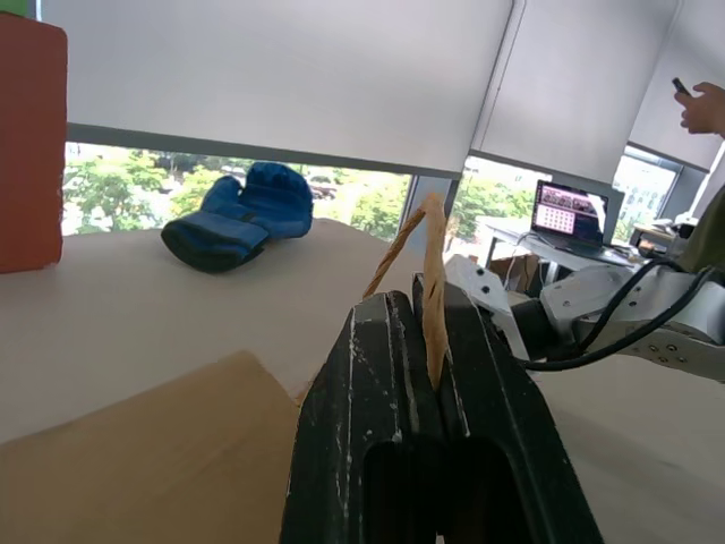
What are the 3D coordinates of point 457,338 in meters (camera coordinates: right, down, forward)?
(0.015, 0.010, 0.068)

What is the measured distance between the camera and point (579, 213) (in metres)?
1.37

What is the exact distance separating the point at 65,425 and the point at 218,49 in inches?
23.63

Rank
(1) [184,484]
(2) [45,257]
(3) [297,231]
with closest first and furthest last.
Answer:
(1) [184,484] → (2) [45,257] → (3) [297,231]

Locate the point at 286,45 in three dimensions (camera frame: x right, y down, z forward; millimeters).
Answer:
(-129, -389, 766)

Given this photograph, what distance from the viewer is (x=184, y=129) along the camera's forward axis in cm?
67.2

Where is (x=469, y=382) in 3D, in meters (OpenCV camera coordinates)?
(0.015, 0.015, 0.061)

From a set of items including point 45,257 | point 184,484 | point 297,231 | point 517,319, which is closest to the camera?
point 184,484

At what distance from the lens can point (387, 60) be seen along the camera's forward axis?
0.91 meters

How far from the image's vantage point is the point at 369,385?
0.199ft

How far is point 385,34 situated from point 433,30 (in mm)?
128

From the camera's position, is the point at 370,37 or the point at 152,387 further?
the point at 370,37

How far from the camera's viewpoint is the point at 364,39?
866 mm

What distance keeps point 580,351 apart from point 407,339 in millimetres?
304

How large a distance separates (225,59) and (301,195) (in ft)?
0.80

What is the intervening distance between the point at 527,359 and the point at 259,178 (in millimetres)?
575

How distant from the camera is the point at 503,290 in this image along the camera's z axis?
0.34 meters

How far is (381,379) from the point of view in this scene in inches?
2.43

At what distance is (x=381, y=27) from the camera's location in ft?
2.89

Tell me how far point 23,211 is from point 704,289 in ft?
1.92

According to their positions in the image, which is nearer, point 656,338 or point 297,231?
point 656,338

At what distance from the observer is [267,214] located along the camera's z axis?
0.75m

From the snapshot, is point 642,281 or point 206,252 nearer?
point 642,281
